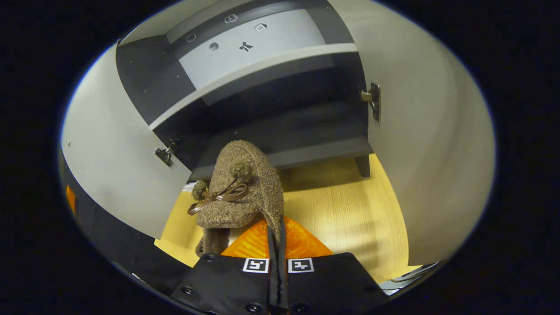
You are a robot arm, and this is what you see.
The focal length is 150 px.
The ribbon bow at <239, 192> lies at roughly 13 centimetres from the camera.
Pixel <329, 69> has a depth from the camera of 36 centimetres.
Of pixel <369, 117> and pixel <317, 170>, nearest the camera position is pixel <369, 117>.
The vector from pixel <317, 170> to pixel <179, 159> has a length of 40 centimetres.
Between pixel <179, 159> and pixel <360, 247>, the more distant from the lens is pixel <179, 159>.
